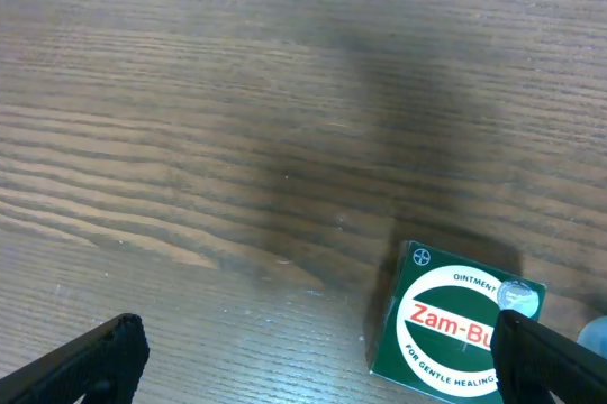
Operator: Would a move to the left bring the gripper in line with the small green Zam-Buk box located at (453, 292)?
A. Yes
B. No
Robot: B
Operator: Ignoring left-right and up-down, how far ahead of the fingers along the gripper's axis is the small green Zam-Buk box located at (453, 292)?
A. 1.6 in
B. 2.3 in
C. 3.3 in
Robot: B
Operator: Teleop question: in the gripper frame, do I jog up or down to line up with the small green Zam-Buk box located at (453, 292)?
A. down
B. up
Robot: A
